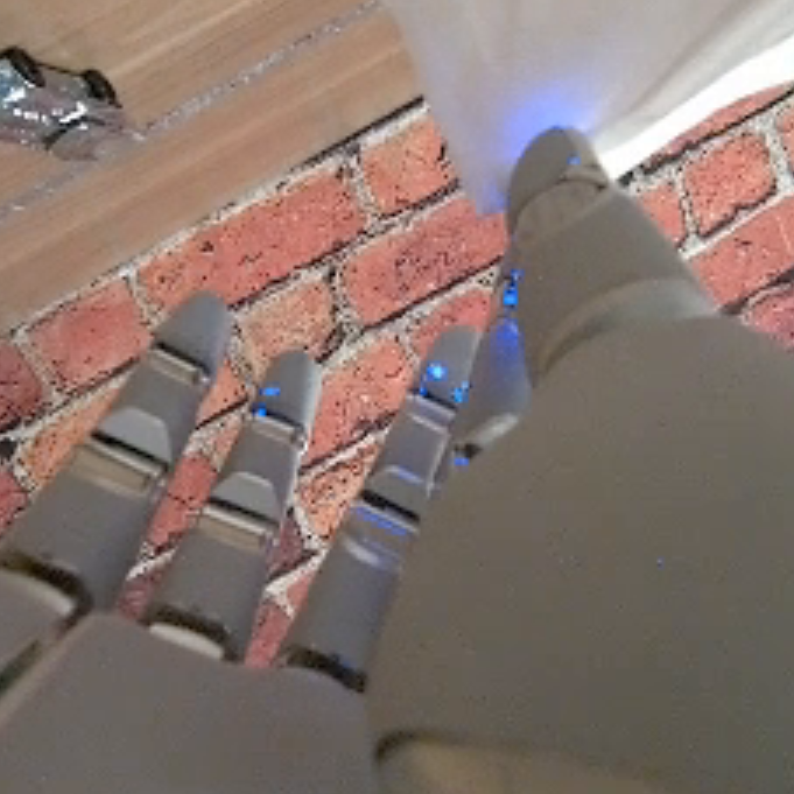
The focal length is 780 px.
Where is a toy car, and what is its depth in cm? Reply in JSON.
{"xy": [33, 99], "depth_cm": 24.8}
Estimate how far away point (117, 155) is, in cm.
37.7
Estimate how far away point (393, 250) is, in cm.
66.3
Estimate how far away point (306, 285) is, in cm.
65.3
